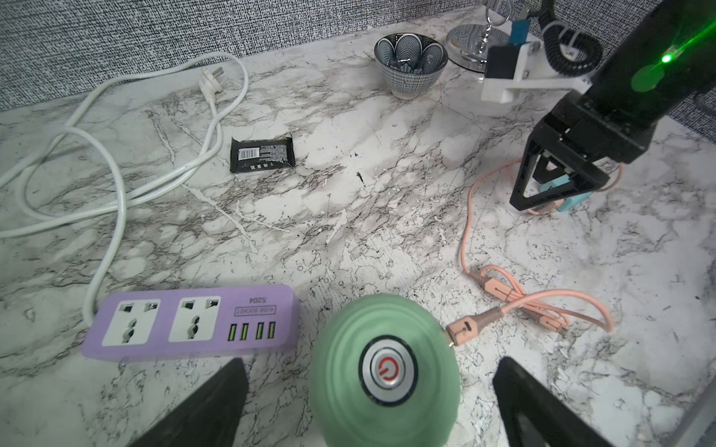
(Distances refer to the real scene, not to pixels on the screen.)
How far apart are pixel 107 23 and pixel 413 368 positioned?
0.601 meters

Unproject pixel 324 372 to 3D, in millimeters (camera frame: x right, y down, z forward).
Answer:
(-19, 62, 114)

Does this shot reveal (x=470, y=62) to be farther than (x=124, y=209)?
Yes

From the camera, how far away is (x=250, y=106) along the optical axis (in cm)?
38.3

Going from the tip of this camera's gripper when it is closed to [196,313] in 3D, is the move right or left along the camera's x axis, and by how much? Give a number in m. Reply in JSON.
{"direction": "left", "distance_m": 0.138}

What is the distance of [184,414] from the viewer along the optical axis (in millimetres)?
66

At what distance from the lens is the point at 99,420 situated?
0.623ft

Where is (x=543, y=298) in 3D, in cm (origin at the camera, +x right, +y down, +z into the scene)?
(18.2, 6.9, 25.7)

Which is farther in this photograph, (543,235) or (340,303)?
(543,235)

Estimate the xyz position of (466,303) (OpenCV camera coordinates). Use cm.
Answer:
(10.0, 7.1, 24.9)

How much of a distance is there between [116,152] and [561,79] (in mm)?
497

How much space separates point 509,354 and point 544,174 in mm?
157

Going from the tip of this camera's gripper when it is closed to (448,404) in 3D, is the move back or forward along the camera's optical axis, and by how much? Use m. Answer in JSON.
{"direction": "forward", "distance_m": 0.021}

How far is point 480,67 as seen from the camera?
0.460 meters

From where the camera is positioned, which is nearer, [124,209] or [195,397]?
[195,397]

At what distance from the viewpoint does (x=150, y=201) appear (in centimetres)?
28.8

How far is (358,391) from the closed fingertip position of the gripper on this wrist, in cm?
2.5

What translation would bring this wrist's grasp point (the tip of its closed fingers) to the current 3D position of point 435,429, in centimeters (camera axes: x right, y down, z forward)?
(3.0, 3.3, 1.5)

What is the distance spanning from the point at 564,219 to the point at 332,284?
289 millimetres

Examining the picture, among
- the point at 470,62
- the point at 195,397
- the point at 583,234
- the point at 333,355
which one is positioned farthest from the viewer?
the point at 470,62

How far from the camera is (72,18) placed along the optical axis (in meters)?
0.360

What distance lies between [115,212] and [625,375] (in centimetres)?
53.8

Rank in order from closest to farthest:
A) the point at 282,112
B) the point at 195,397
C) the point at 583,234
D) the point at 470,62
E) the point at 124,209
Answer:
the point at 195,397, the point at 124,209, the point at 583,234, the point at 282,112, the point at 470,62

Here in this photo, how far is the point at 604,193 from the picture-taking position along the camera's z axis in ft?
1.087

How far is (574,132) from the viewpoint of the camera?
0.192m

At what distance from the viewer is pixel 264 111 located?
0.380 m

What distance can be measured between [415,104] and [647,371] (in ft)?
1.313
